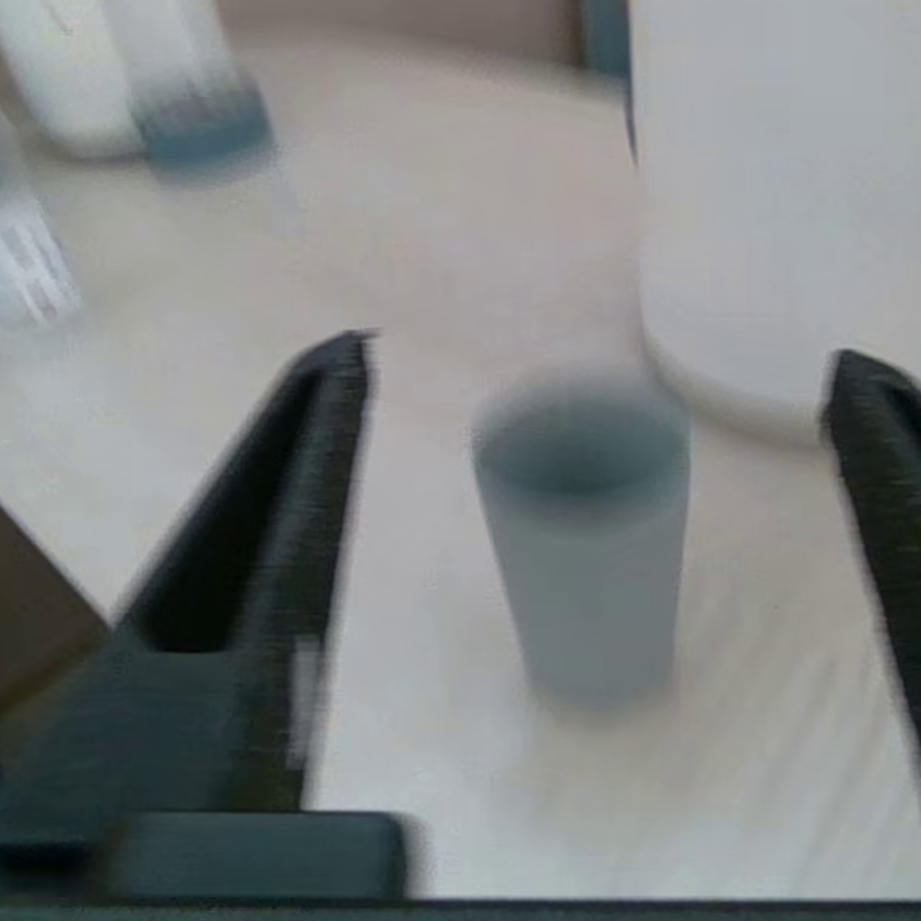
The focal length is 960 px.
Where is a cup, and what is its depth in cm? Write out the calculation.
Location: (583, 539)
Edges: (490, 539), (684, 539)
Apparent span = 684 − 490 = 194 px
Real span ≈ 6.4 cm
Depth = focal length × real span ÷ apparent span = 960 × 6.4 ÷ 194 = 31.7 cm
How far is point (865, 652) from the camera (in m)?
0.377
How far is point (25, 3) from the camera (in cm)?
90.6
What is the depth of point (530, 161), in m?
0.839
